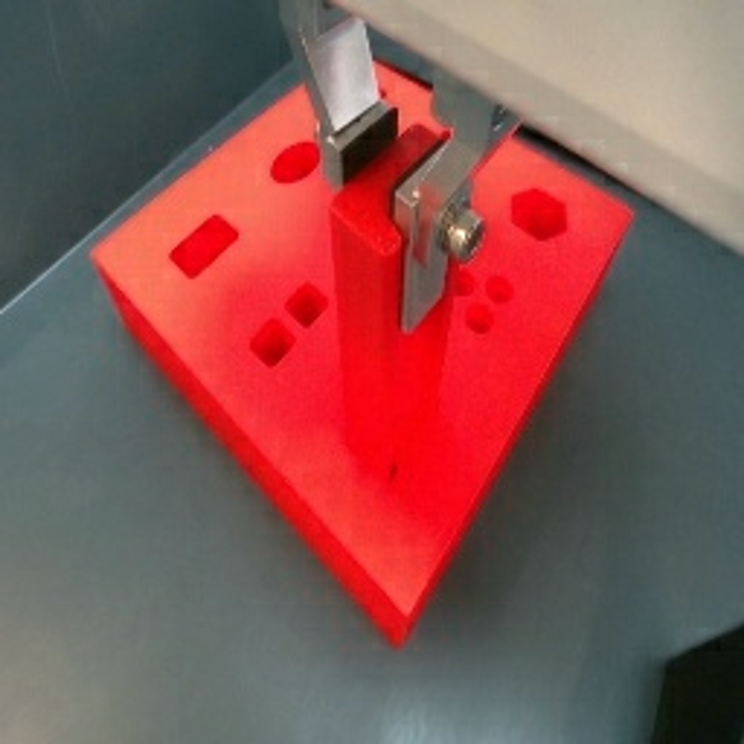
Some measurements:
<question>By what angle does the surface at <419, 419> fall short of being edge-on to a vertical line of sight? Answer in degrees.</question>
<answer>5</answer>
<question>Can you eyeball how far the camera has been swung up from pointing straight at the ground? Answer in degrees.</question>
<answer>36</answer>
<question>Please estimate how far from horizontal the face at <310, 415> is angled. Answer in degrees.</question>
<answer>2</answer>
